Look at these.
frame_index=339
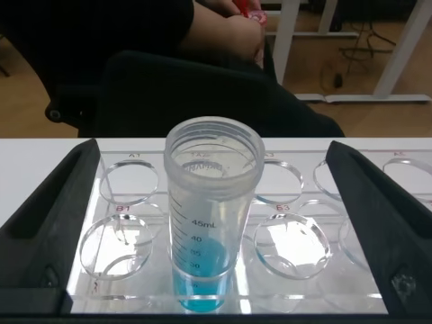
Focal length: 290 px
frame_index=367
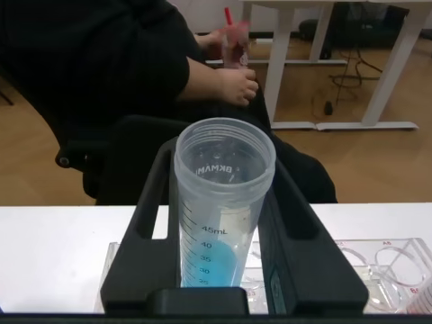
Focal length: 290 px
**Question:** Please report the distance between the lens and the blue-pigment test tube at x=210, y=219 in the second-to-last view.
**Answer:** Depth: 9.5 cm.

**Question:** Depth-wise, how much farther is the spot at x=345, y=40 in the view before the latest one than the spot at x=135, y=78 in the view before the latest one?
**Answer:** Around 188.0 cm deeper.

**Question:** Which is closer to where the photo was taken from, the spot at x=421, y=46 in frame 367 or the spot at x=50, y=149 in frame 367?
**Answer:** The spot at x=50, y=149 in frame 367 is the nearer one.

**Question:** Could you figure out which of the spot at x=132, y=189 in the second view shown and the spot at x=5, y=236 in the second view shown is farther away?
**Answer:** The spot at x=132, y=189 in the second view shown lies farther out.

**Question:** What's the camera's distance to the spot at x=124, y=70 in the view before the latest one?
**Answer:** The camera is 40.2 cm from the spot at x=124, y=70 in the view before the latest one.

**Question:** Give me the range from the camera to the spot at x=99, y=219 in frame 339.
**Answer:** Its depth is about 19.0 cm.

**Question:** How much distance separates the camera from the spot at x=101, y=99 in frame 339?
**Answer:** Looks like 43.0 cm.

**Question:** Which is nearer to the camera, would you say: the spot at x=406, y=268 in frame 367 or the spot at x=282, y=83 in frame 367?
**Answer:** The spot at x=406, y=268 in frame 367 is closer.

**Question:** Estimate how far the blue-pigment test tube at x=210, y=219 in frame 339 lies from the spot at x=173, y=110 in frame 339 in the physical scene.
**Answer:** Straight line: 37.6 cm.

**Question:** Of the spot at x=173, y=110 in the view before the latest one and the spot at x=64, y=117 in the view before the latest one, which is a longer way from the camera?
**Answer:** The spot at x=64, y=117 in the view before the latest one sits farther back.

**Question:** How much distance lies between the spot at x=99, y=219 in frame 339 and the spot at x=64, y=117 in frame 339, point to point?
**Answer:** Roughly 43.3 cm.

